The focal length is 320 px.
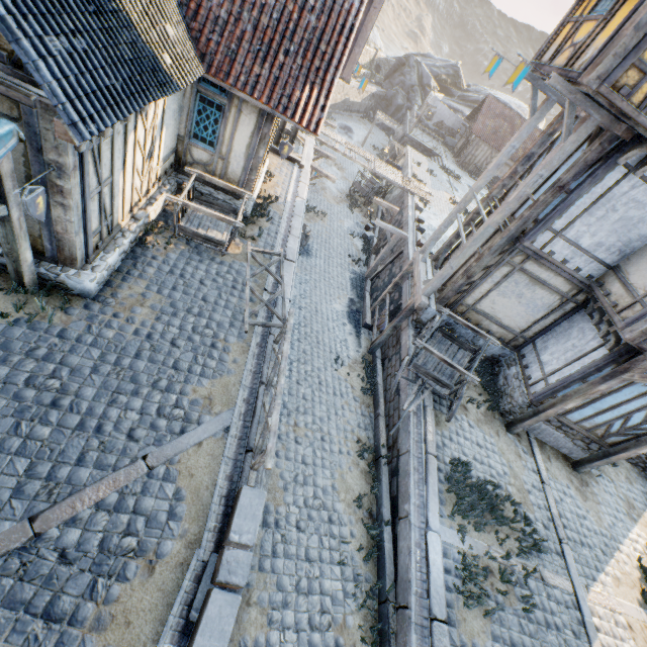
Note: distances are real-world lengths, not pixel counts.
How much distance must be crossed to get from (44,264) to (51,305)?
803mm

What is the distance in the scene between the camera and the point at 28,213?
4.79 meters

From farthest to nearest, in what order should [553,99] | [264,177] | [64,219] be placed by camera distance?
[264,177], [553,99], [64,219]

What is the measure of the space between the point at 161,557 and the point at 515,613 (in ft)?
22.3

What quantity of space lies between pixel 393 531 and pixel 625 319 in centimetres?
723

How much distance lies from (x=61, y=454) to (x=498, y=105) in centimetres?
4150

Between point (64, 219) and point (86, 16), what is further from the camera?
point (64, 219)

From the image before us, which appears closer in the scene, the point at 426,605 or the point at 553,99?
the point at 426,605

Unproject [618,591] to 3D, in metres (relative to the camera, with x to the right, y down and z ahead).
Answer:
(7.19, 6.55, 7.89)

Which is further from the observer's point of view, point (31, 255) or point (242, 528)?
point (31, 255)

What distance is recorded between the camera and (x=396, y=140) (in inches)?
1298

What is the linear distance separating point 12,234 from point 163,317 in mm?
2712

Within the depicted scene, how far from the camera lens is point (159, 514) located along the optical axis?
489cm

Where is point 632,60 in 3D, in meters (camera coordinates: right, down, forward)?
(5.41, -4.61, 5.66)

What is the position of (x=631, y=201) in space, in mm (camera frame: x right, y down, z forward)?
(7241, -2865, 7609)

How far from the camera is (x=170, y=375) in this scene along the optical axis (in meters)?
6.29

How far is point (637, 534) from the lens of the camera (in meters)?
9.56

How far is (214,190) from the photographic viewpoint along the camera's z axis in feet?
33.5

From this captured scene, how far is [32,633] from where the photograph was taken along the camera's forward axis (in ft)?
12.2

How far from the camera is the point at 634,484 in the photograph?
11.1 meters

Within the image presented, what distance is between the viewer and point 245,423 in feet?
20.8

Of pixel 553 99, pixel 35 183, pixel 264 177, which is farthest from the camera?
pixel 264 177

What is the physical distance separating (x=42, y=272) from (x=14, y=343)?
57.2 inches
